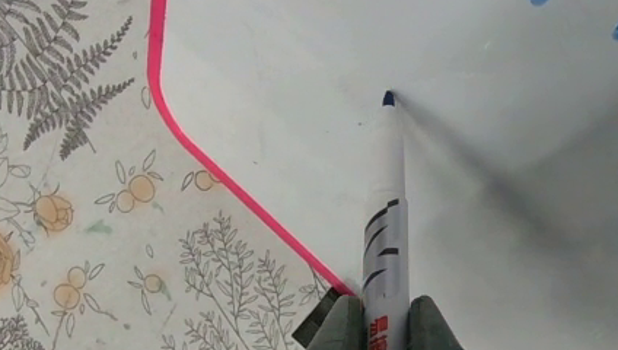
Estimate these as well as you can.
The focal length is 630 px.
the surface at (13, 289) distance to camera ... 307 millimeters
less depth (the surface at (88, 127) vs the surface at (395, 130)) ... The surface at (395, 130)
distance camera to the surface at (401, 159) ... 155 millimeters
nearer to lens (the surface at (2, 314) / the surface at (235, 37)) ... The surface at (235, 37)
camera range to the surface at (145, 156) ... 298 millimeters
